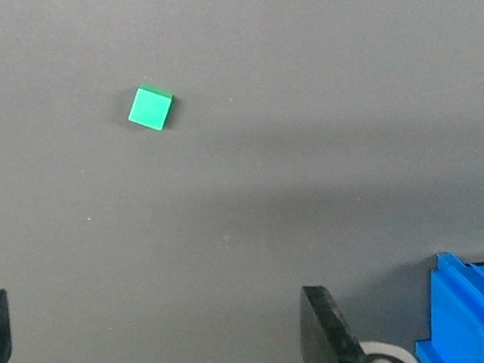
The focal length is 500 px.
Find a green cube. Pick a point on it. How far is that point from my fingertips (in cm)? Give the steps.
Where the fingertips would meet: pixel (156, 321), depth ≈ 16.4 cm
Green cube: pixel (151, 107), depth ≈ 54.0 cm
Forward = object depth - fingertip depth = 54.0 - 16.4 = 37.6 cm
Right of the fingertips ≈ -2.9 cm
Down from the fingertips ≈ -9.0 cm
Straight-line distance = √(forward² + right² + down²) = √(37.6² + (-2.9)² + (-9.0)²) = 38.8 cm
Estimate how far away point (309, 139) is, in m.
0.56
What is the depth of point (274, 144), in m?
0.56
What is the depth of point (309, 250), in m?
0.58
